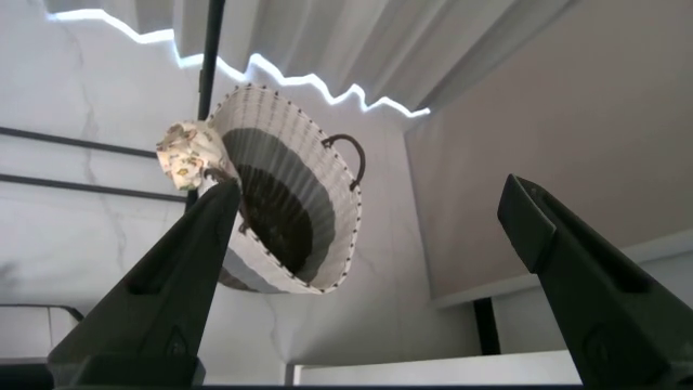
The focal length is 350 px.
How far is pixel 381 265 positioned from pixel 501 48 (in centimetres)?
91.7

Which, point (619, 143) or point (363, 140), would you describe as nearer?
point (619, 143)

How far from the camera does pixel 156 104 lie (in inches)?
47.40

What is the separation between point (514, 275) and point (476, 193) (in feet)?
1.063

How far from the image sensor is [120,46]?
1229 mm

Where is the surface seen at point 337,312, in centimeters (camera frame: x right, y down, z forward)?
(-1.9, 39.9, 118.4)

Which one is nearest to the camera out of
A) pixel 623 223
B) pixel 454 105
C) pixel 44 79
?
pixel 623 223

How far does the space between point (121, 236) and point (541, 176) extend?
1282mm

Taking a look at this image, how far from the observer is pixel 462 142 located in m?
1.393

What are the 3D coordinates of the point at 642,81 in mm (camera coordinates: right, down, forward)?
(803, -302, 921)

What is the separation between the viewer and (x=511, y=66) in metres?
1.267

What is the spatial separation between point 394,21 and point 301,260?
83.1 centimetres

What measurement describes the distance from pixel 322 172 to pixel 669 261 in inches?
35.64

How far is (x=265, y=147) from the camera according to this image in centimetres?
103.3

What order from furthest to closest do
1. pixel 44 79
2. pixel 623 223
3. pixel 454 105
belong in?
pixel 454 105, pixel 44 79, pixel 623 223

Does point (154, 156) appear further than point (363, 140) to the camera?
No

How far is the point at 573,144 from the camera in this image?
3.401 feet

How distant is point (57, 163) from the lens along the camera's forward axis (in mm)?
1006

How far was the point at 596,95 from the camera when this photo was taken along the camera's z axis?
1.008 meters

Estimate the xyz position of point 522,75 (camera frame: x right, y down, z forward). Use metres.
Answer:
(0.635, -0.422, 1.226)

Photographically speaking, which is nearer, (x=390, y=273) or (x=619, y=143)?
(x=619, y=143)

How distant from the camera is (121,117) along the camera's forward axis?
1.136 metres

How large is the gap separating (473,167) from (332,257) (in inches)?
29.35
